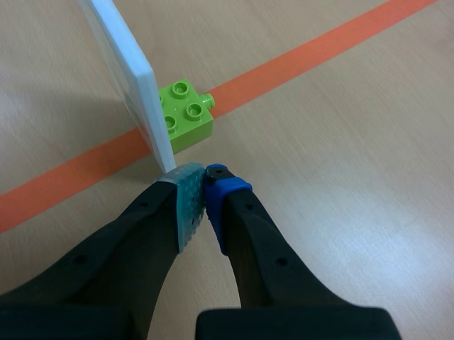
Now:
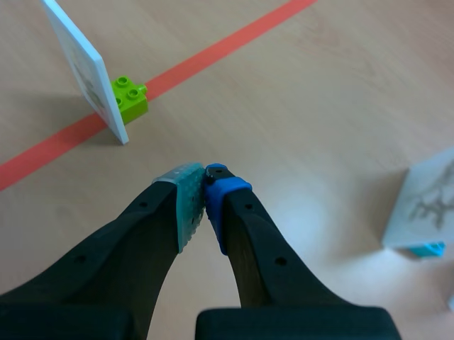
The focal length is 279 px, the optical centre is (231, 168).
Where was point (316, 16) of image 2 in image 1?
out of view
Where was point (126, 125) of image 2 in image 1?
[177, 153]
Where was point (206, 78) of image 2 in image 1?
[300, 91]
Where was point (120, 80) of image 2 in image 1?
[177, 87]
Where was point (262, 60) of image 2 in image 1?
[385, 69]
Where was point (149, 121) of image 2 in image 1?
[211, 151]
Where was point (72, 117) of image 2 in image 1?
[103, 134]
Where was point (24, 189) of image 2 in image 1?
[24, 240]
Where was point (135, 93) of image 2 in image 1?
[198, 110]
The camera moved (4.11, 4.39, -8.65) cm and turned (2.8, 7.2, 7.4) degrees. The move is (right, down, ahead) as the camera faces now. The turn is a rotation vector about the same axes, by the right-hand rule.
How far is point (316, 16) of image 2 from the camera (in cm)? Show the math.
Match in image 1: out of view, so can't triangulate
Estimated depth ≈ 33.5 cm
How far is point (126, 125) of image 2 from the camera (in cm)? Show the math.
Match in image 1: (177, 153)
Lens distortion: small
Corrected for the turn = (177, 153) rotated by (-2.8, -7.2, -7.4) degrees = (139, 176)
Disparity in y = 176 - 125 = 51 px
Pixels from centre = 176 - 168 = 8 px
Depth = (focal length × move down - pixels from centre × move ahead) / disparity = (279 × 4.39 - 8 × (-8.65)) / 51 = (1224.81 - (-69.2)) / 51 = 1294.01 / 51 = 25.4 cm
